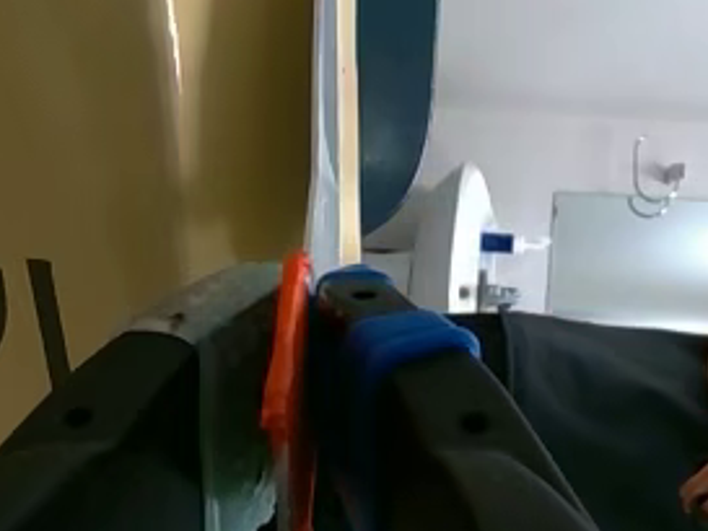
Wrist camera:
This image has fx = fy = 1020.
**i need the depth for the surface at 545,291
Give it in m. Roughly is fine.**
2.7 metres

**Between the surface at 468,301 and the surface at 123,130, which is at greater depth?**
the surface at 468,301

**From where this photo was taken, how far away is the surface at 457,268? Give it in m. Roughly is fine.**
2.4 metres

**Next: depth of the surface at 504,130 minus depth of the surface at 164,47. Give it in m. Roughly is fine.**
2.7 metres

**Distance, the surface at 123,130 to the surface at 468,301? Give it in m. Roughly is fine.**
2.5 metres

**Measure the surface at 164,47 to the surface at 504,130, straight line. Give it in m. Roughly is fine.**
2.8 metres

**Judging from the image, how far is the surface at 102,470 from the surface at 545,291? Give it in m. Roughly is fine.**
2.7 metres

